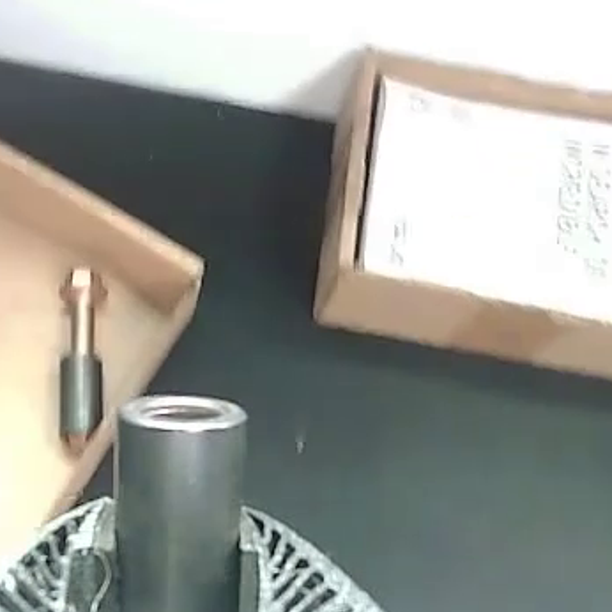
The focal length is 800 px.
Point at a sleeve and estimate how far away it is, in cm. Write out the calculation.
Position in the image: (181, 457)
Edges: (118, 528), (238, 532)
Apparent size = √((238 - 118)² + (532 - 528)²) = 120 px
Real size ≈ 1.7 cm
Depth = focal length · real size / apparent size = 800 · 1.7 / 120 = 11.3 cm
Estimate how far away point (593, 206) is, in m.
0.37
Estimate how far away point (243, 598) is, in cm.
12.1
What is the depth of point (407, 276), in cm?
34.3
